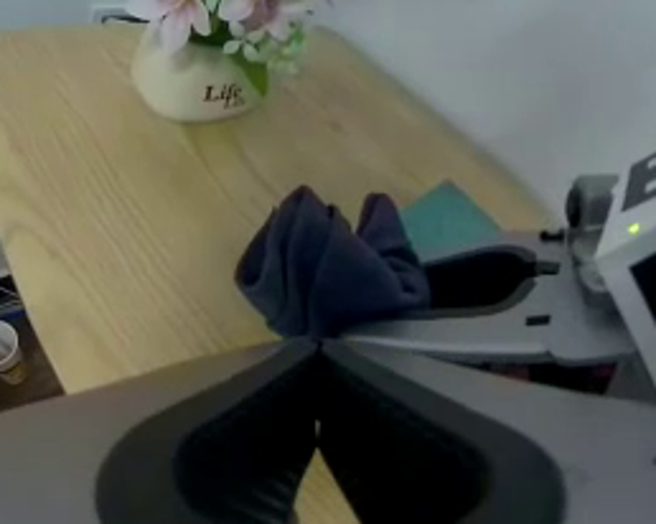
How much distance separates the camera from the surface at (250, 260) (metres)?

roughly 0.169 metres

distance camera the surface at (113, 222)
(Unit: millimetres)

roughly 243 millimetres

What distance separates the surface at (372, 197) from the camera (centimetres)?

roughly 22.3 centimetres

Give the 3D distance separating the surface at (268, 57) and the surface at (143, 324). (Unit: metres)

roughly 0.206 metres

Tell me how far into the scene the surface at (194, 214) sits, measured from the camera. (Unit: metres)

roughly 0.278 metres

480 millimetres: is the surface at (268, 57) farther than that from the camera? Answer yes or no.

no

